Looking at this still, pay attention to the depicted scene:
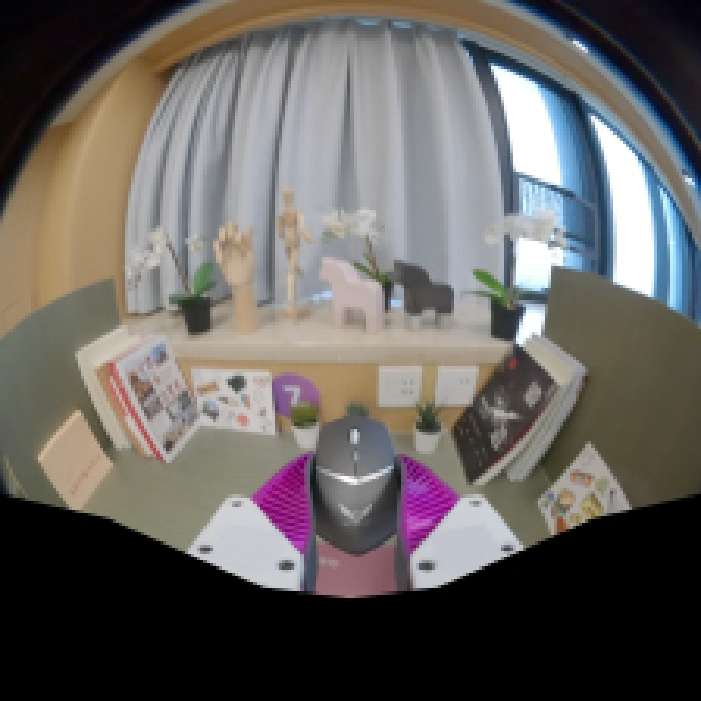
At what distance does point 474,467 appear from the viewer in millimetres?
448

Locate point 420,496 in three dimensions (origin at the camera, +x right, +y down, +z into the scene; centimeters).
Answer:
(3.0, 6.2, 10.2)

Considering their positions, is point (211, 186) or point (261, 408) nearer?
point (261, 408)

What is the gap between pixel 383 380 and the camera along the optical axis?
1.788 feet

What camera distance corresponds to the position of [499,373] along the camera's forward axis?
503mm

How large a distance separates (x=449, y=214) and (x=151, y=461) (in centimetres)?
105.1

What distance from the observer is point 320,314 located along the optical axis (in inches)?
28.32

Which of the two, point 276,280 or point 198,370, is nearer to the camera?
point 198,370

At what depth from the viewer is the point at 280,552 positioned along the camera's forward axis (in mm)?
66

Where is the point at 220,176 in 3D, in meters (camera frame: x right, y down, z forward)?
(-0.485, -0.642, 0.778)

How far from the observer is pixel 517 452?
0.389 meters

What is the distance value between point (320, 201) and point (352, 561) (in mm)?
929

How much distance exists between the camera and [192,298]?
1.861ft

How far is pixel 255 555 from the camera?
6.3 cm

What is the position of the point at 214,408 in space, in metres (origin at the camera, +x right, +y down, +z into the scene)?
(-0.328, 0.141, 0.589)

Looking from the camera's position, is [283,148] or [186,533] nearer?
[186,533]

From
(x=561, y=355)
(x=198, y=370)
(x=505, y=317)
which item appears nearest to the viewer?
(x=561, y=355)

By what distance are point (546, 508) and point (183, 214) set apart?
4.041 ft

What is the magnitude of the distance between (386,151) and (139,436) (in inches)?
40.42

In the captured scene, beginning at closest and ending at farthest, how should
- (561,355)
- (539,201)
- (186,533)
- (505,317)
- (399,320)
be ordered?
(186,533)
(561,355)
(505,317)
(399,320)
(539,201)

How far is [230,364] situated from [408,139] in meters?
0.869

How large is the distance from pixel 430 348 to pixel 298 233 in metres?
0.411

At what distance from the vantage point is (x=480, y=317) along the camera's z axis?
2.263 feet
